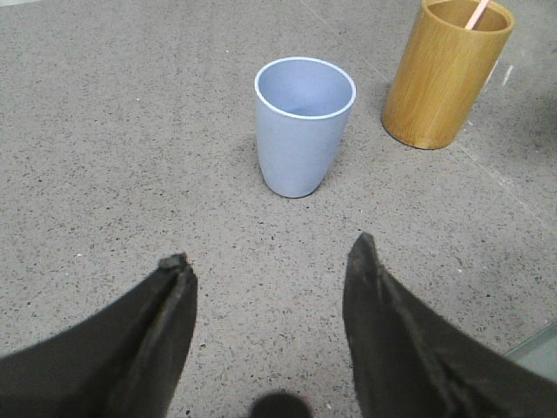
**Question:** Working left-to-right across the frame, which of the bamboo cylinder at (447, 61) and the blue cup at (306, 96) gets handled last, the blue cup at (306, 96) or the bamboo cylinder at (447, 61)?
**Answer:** the bamboo cylinder

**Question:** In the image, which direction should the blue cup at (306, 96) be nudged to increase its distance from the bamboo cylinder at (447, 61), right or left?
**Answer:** left

